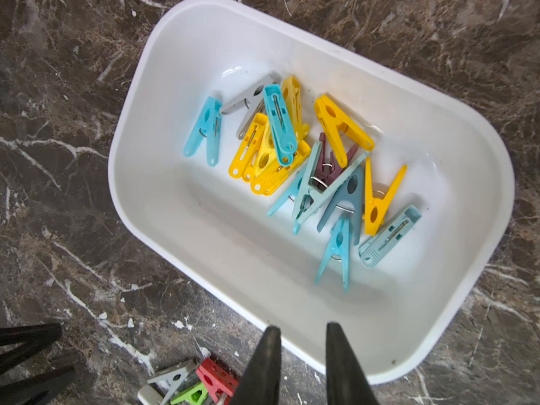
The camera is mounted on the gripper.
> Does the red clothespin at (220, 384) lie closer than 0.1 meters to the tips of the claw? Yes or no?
No.
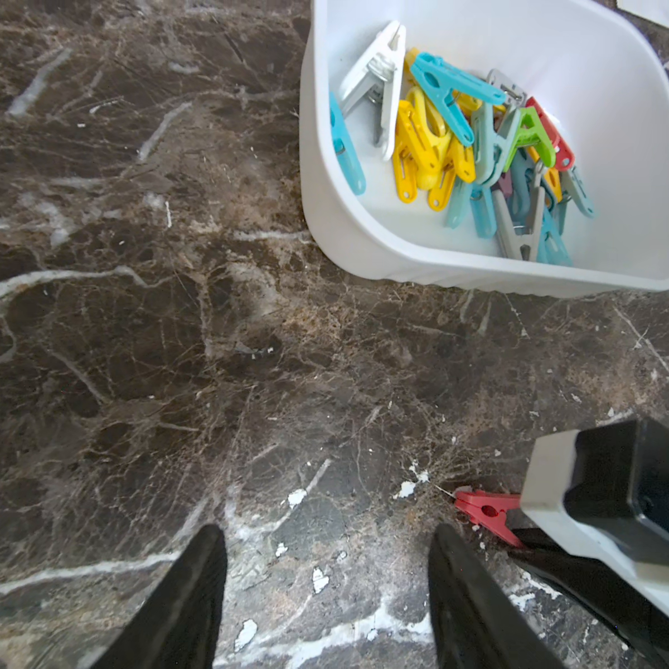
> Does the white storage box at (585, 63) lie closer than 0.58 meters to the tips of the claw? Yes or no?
Yes.
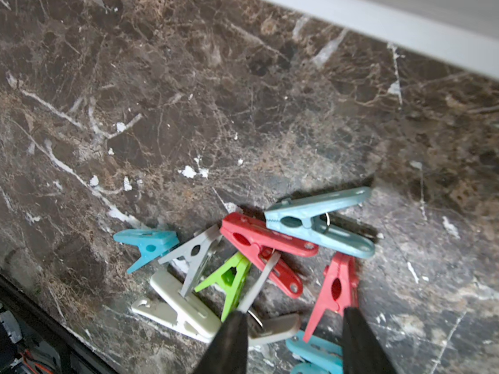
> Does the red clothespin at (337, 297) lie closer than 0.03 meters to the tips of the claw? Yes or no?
No.
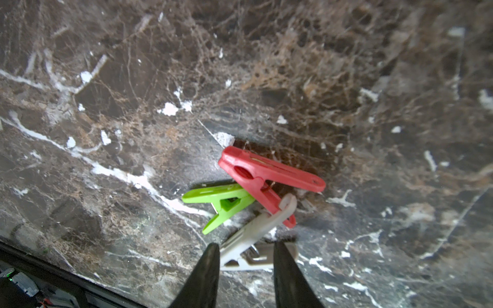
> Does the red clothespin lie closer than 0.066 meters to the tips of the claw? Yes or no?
Yes.
